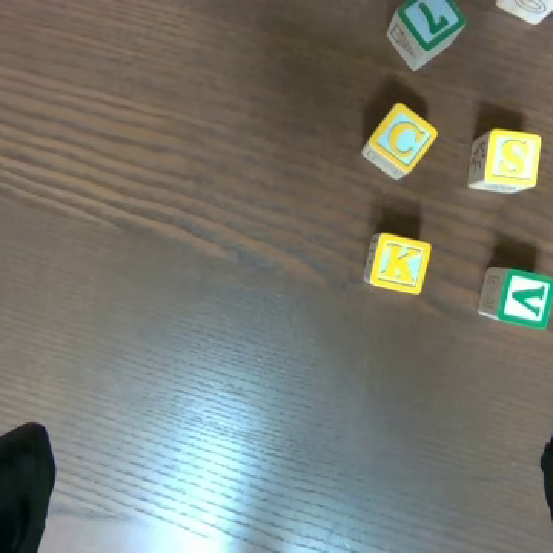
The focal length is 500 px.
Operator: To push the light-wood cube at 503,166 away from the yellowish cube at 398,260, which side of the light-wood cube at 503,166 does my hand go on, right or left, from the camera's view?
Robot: left
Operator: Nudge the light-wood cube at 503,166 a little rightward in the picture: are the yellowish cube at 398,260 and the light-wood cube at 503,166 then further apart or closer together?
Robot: further apart
